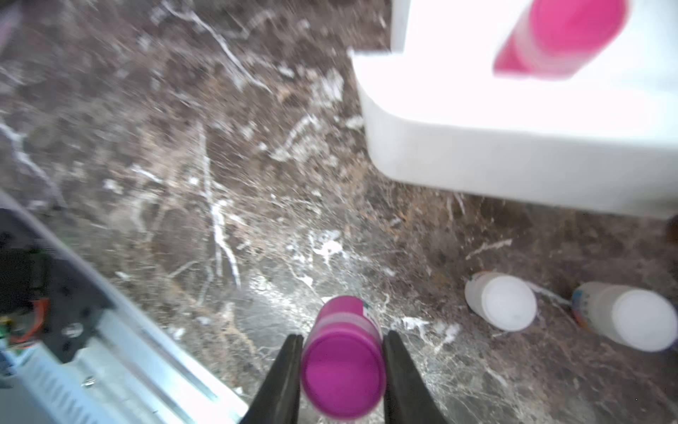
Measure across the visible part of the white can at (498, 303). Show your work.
Physical size ≈ 3.2 cm
Endpoints: (489, 322), (512, 276)
Apparent size = √((512 - 489)² + (322 - 276)²) = 51 px
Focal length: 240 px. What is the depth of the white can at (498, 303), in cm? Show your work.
Depth = focal length · physical size / apparent size = 240 · 3.2 / 51 = 15.1 cm
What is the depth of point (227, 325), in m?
0.223
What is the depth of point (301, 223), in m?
0.222
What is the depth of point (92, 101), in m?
0.290
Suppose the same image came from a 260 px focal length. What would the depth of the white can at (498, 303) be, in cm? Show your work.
Depth = focal length · physical size / apparent size = 260 · 3.2 / 51 = 16.3 cm
